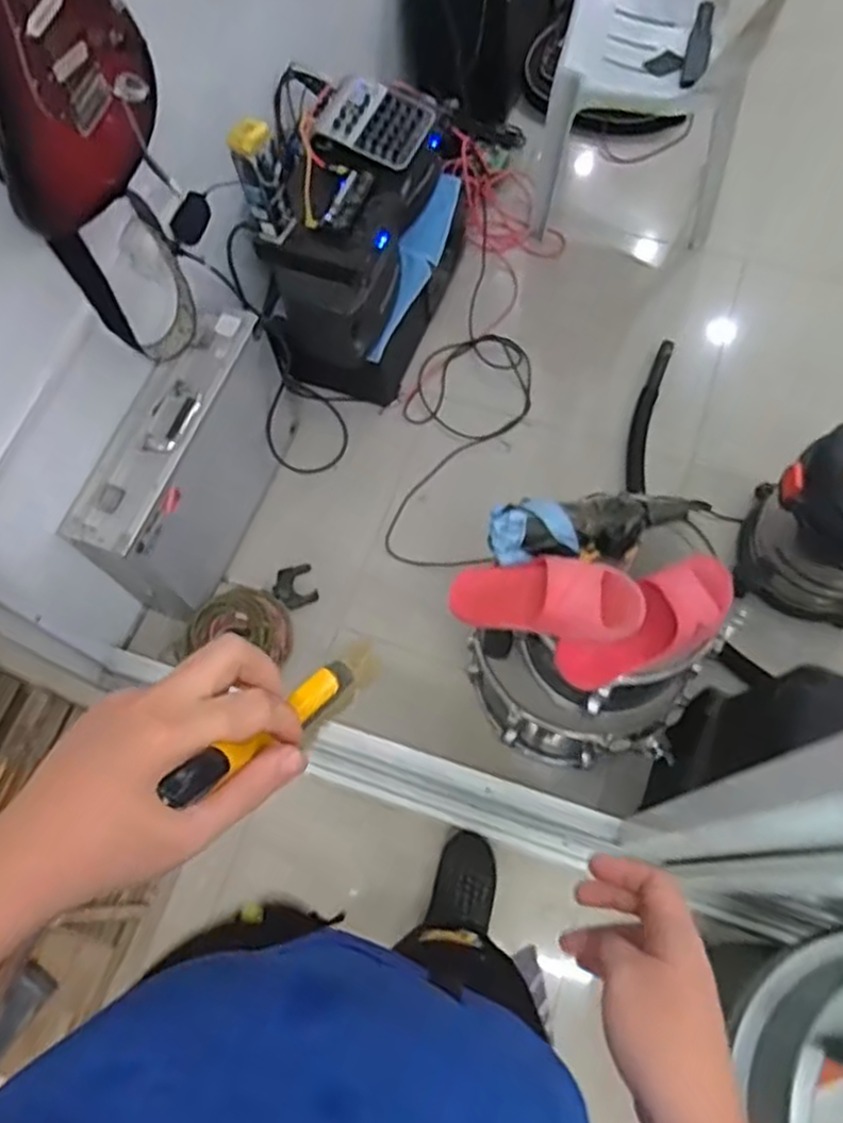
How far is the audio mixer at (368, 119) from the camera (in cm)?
152.4
